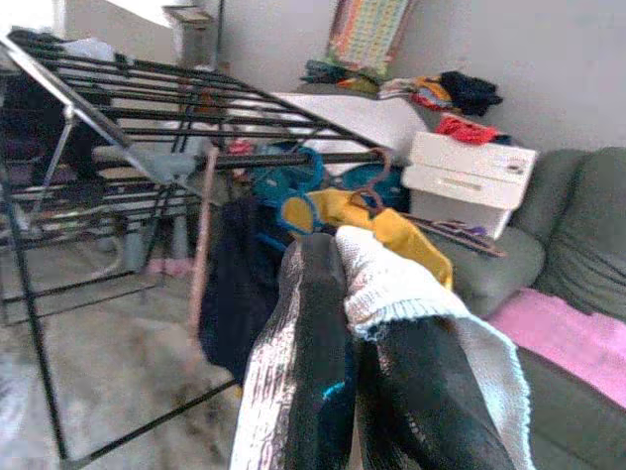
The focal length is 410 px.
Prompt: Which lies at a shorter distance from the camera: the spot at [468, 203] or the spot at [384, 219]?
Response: I'd say the spot at [384, 219].

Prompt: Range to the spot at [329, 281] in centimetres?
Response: 7.0 cm, roughly.

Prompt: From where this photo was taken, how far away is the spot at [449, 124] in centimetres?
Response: Close to 114.4 cm.

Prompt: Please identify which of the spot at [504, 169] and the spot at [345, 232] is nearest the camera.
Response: The spot at [345, 232] is closer to the camera.

